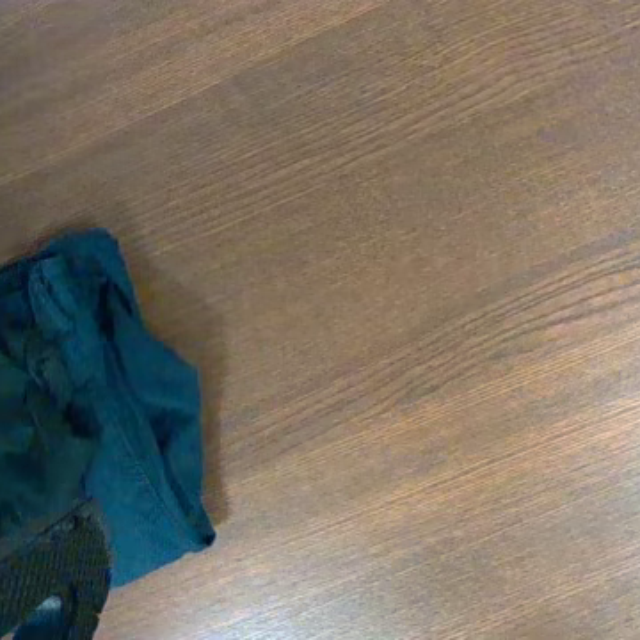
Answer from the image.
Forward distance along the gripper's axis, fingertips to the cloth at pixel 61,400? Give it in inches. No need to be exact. 10 in
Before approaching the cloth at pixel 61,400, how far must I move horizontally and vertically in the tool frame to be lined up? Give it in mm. Left: 223 mm and down: 145 mm
